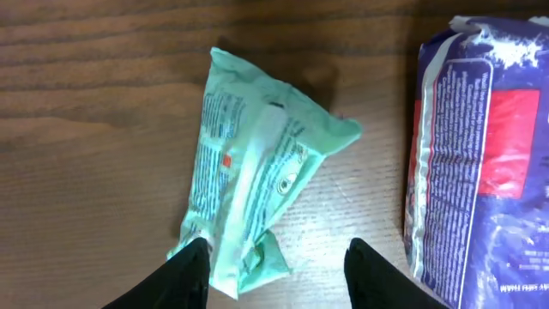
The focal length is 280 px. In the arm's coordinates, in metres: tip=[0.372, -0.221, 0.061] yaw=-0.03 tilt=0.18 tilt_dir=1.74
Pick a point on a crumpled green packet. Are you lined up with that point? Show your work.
Crumpled green packet: pixel (257, 172)
Going straight down, the gripper lands at: (277, 208)
Gap right in the image ~ -0.009 m
Gap up in the image ~ 0.019 m
Image right, in the arm's axes = (cos(yaw), sin(yaw)) = (cos(-0.03), sin(-0.03)) = (1.000, -0.030)
Image up, in the arm's axes = (-sin(yaw), cos(yaw)) = (0.030, 1.000)
Move = gap right * image right + gap up * image up = -0.009 * (1.000, -0.030) + 0.019 * (0.030, 1.000) = (-0.008, 0.019) m
Goal = tip + move = (0.372, -0.221) + (-0.008, 0.019) = (0.364, -0.202) m
Length of the move = sqrt((-0.008)**2 + 0.019**2) = 0.021 m
Lined up (within 0.02 m)? 0.021 >= 0.02, so no
